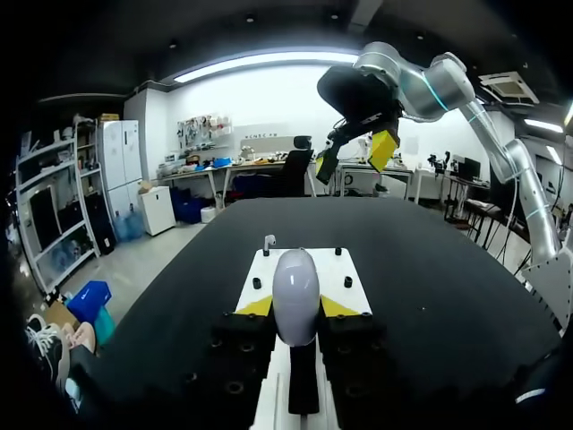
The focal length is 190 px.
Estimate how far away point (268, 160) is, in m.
2.537
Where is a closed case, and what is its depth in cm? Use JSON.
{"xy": [295, 294], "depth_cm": 8.1}
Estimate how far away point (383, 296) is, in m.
0.224
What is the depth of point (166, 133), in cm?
270.2
